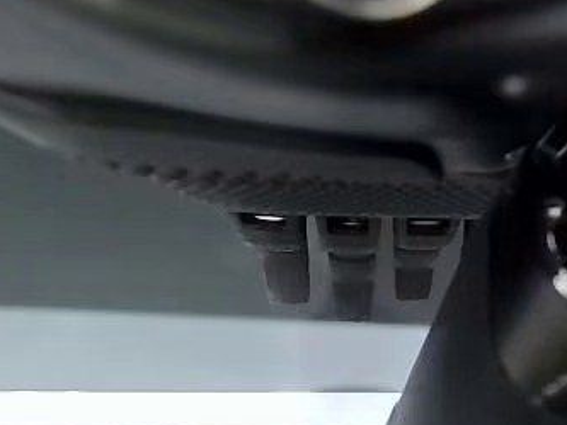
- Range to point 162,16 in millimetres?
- About 53 mm.
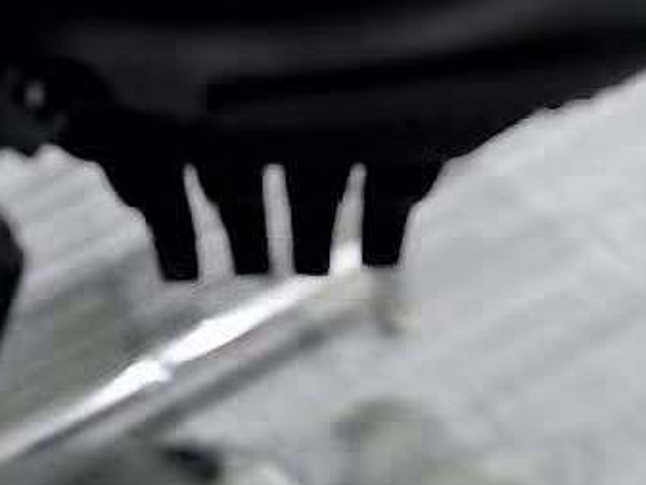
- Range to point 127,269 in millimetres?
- About 833 mm.
